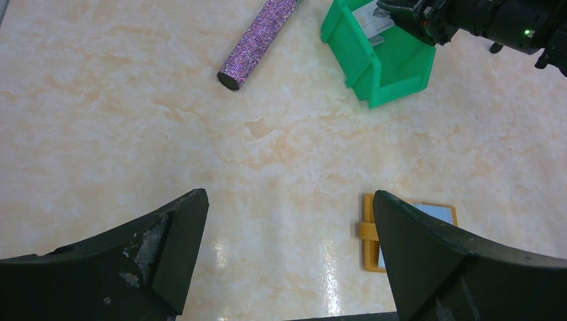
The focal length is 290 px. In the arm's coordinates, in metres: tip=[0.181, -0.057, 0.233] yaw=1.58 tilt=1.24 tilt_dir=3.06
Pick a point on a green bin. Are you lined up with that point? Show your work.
Green bin: pixel (374, 71)
Spot straight below the gripper: (240, 238)
Error right in the picture ≈ 0.164 m
Error up in the picture ≈ 0.222 m
Picture right, in the arm's axes = (cos(yaw), sin(yaw)) = (cos(1.58), sin(1.58)) = (-0.009, 1.000)
Picture up, in the arm's axes = (-sin(yaw), cos(yaw)) = (-1.000, -0.009)
Move = error right * picture right + error up * picture up = 0.164 * (-0.009, 1.000) + 0.222 * (-1.000, -0.009) = (-0.223, 0.162) m
Goal = tip + move = (0.181, -0.057) + (-0.223, 0.162) = (-0.042, 0.105) m
Length of the move = sqrt((-0.223)^2 + 0.162^2) = 0.276 m
Lined up (within 0.02 m)? 0.276 >= 0.02, so no
